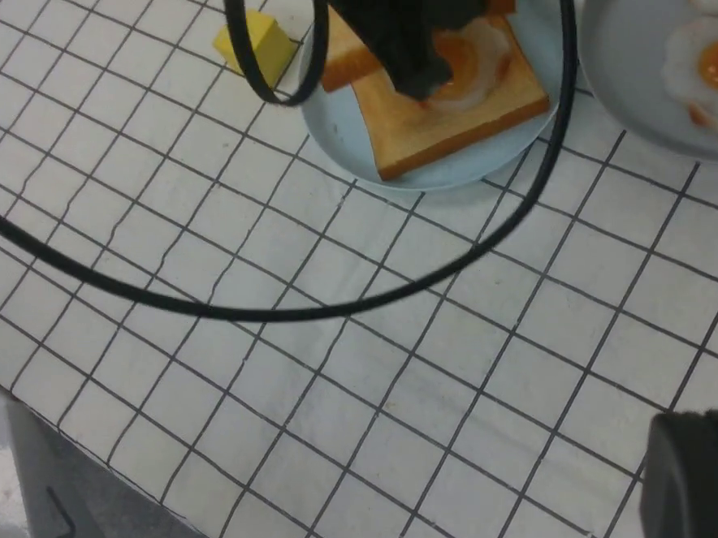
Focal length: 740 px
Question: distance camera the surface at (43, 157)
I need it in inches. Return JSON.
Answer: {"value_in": 23.3}

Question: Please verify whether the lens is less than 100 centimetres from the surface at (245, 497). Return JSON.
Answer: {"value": true}

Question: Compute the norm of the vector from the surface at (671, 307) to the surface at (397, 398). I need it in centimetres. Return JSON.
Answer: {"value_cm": 16.7}

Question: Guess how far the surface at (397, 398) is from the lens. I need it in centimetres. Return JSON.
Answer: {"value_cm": 44.0}

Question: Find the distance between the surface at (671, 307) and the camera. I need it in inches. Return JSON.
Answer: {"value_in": 16.1}

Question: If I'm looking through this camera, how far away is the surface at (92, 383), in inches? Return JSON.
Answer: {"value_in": 20.1}

